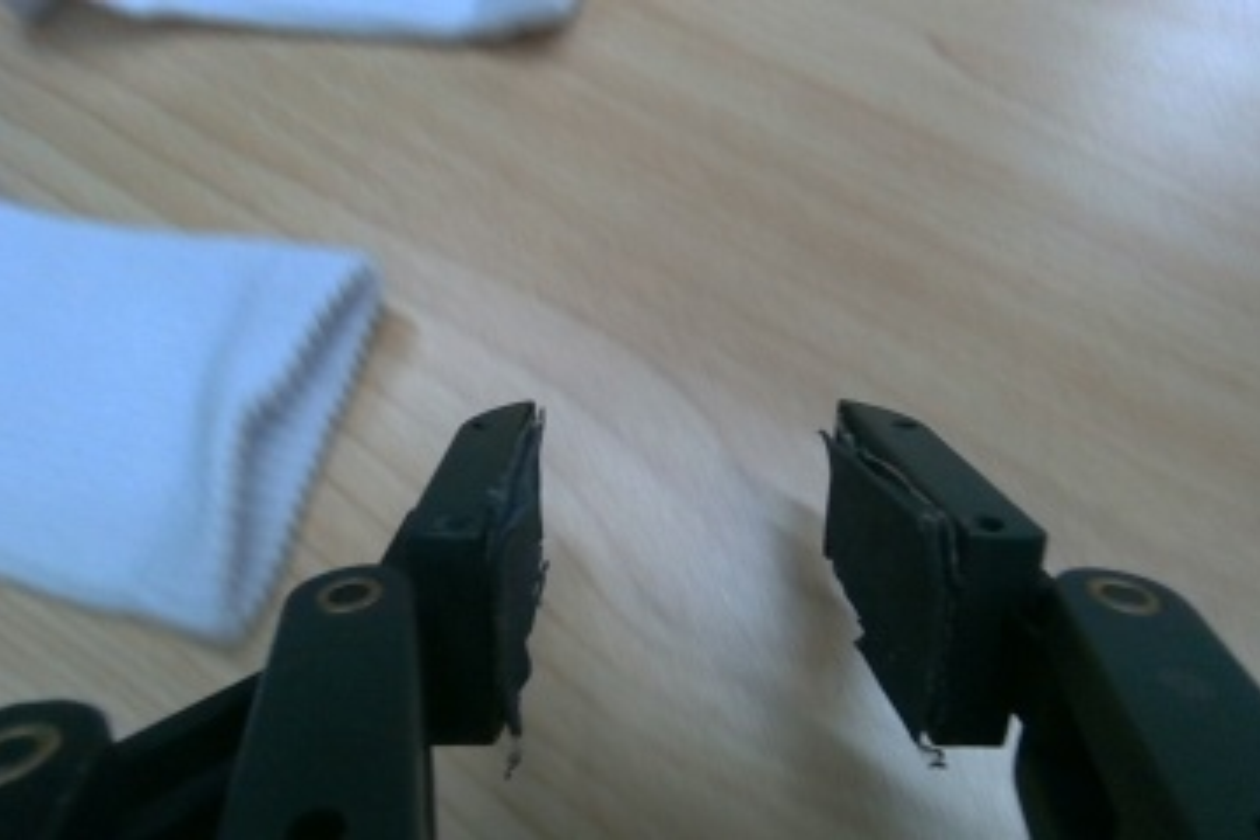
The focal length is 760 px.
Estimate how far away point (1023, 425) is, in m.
0.13
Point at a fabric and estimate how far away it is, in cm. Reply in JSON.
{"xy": [120, 362], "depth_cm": 14.0}
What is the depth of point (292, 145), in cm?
16.7
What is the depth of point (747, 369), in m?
0.14
